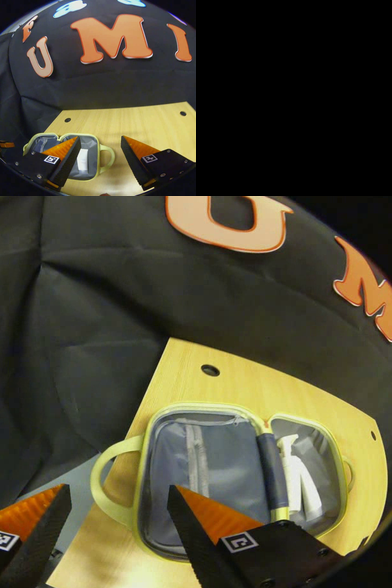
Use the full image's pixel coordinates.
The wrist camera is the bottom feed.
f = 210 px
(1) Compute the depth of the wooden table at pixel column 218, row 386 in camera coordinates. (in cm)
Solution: Around 56.2 centimeters.
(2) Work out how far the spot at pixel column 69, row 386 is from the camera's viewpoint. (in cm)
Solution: About 62.2 centimeters from the camera.
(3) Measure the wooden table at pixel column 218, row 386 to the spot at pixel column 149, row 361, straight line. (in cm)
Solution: ~29.8 centimeters
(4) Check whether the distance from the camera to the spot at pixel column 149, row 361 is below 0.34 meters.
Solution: No.
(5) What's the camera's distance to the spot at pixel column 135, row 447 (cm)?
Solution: The camera is 30.4 centimeters from the spot at pixel column 135, row 447.
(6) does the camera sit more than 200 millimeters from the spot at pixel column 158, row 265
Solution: Yes.
